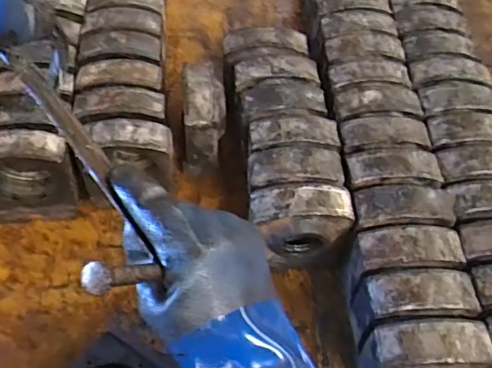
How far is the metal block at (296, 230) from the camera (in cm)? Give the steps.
Edge pixels: (250, 218), (354, 218)
Physical size ~ 18.4 cm
Size in the image = 354 - 250 = 104 px
Focal length ~ 520 px
Depth = focal length * physical size / size in the image = 520 * 18.4 / 104 = 92.0 cm
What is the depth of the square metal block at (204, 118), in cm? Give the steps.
Edge pixels: (204, 62), (204, 173)
Physical size ~ 22.6 cm
Size in the image = 173 - 62 = 111 px
Depth = focal length * physical size / size in the image = 520 * 22.6 / 111 = 105.9 cm
